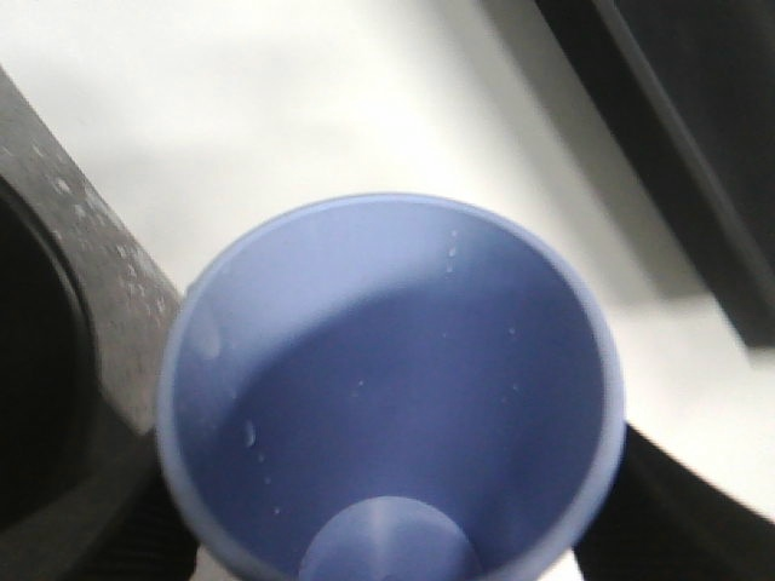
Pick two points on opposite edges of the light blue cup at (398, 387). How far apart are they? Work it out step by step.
Real size ≈ 7.5 cm
Opposite edges: (160, 387), (621, 387)
Size in the image = 621 - 160 = 461 px
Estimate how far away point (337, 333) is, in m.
0.137
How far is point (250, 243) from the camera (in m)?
0.111
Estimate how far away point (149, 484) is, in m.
0.083
